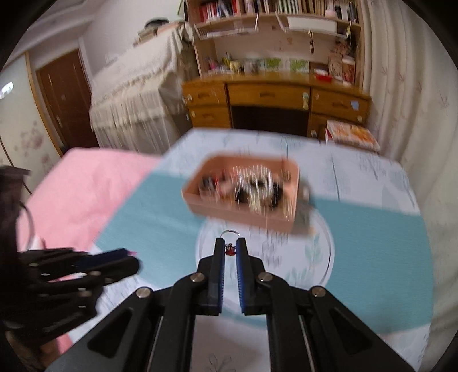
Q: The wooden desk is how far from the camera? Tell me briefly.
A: It's about 1.018m away.
